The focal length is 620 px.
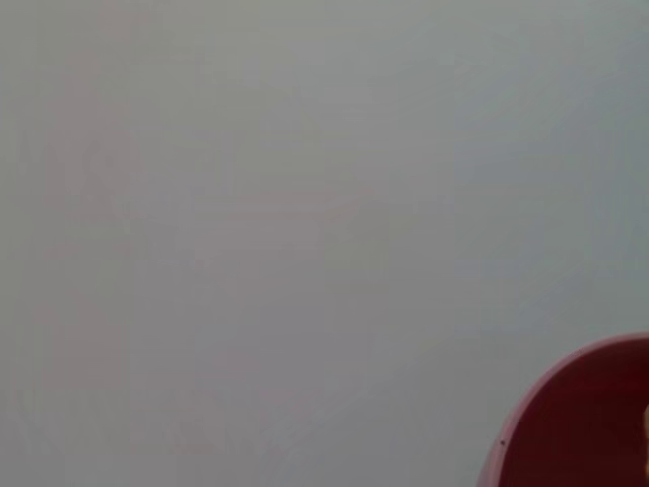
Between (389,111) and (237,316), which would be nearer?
(237,316)

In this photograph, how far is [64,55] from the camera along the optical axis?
46.5 centimetres

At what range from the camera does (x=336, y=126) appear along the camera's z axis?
0.478 meters

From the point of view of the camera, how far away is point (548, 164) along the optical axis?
500 mm

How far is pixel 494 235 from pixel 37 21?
384 mm

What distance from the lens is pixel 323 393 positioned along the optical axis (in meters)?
0.405

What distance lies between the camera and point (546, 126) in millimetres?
513

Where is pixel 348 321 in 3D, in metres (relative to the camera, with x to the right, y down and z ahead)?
(0.021, 0.052, 0.425)

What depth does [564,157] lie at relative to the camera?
0.506 m

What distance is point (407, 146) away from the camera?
0.483m

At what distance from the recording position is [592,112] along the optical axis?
526 millimetres

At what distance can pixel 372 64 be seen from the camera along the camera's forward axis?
504mm

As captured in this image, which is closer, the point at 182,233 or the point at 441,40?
the point at 182,233

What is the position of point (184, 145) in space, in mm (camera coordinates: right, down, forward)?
(-97, -73, 452)

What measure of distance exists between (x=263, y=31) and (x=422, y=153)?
16.0cm

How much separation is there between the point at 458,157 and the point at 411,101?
5.9 centimetres

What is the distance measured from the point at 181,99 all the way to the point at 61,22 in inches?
4.35

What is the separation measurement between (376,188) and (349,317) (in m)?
0.103

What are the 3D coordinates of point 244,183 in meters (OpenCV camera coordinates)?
(-0.053, -0.046, 0.449)

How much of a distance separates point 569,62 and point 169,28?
0.337 meters
